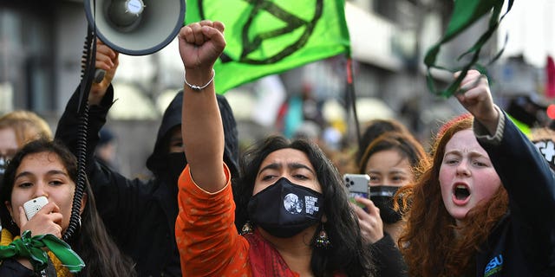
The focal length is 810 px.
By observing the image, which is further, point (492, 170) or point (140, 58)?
point (140, 58)

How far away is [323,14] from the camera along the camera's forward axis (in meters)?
4.43

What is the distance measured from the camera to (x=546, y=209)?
92.0 inches

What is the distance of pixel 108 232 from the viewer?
11.4 ft

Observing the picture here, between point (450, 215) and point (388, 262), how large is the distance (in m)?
0.33

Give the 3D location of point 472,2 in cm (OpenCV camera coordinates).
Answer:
(50, -35, 209)

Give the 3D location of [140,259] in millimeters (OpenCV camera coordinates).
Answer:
(-602, 533, 3564)

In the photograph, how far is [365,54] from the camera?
30062mm

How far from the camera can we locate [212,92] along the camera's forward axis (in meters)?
2.53

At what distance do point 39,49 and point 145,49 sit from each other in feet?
36.1

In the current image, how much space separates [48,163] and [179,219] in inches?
33.2

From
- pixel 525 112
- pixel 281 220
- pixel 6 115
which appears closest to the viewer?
pixel 281 220

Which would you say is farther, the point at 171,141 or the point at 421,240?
the point at 171,141

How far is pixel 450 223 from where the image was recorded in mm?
3029

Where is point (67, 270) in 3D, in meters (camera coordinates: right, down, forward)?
(-0.78, 0.49, 3.00)

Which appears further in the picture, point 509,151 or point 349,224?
point 349,224

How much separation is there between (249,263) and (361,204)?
0.91m

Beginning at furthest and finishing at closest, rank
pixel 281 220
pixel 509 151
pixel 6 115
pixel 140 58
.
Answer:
pixel 140 58 → pixel 6 115 → pixel 281 220 → pixel 509 151

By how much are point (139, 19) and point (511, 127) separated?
1.30 m

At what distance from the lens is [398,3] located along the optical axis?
3600cm

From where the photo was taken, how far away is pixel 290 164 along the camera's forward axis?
298 centimetres

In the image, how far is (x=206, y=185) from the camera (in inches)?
99.5

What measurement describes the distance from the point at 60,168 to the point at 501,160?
173cm
